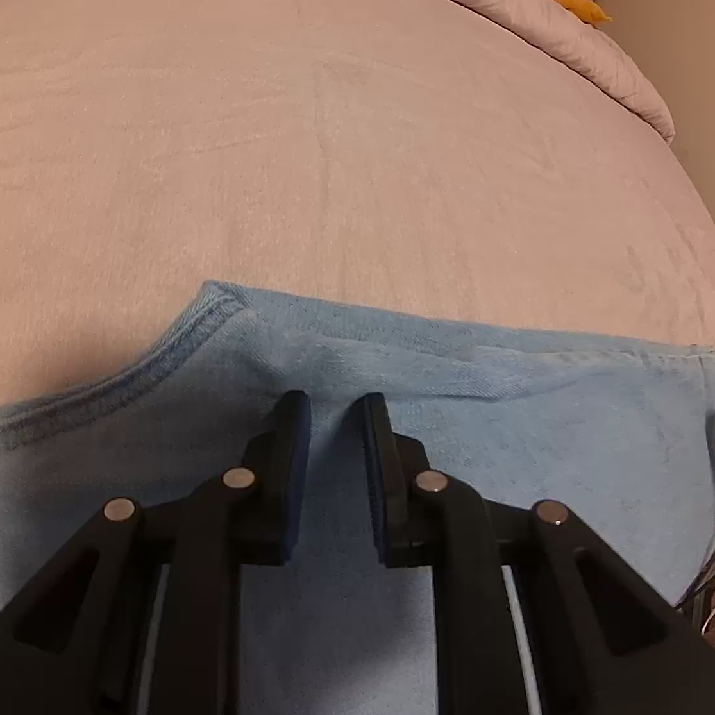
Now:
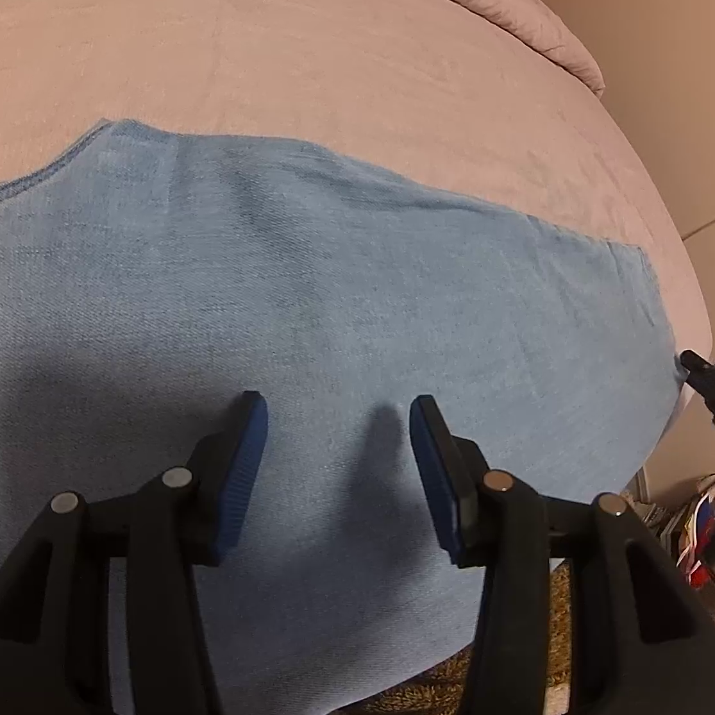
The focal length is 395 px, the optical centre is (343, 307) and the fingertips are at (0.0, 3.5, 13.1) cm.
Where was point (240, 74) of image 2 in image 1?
[356, 187]
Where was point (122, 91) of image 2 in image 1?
[217, 216]
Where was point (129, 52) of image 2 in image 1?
[213, 148]
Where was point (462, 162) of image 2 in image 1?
[575, 285]
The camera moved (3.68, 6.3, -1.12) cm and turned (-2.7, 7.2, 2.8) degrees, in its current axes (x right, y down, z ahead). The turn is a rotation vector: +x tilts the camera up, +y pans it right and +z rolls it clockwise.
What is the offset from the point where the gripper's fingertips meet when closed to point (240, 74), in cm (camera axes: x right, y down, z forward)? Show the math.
Same point in image 1: (356, 187)
Lens distortion: too large to triangulate
Depth ≈ 17.9 cm
Right of the camera ≈ -5.5 cm
Down from the camera ≈ -12.4 cm
From the fingertips = (right, down, depth) - fingertips = (-5.5, -12.4, 17.9) - (0.0, 3.5, 13.1) = (-5.5, -15.9, 4.8) cm
If I closed now, would that point be between the fingertips? no
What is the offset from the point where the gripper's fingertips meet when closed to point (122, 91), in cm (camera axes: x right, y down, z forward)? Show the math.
Same point in image 1: (217, 216)
Lens distortion: too large to triangulate
Depth ≈ 14.2 cm
Right of the camera ≈ -10.3 cm
Down from the camera ≈ -10.0 cm
From the fingertips = (right, down, depth) - fingertips = (-10.3, -10.0, 14.2) - (0.0, 3.5, 13.1) = (-10.3, -13.5, 1.1) cm
If I closed now, would that point be between the fingertips? no
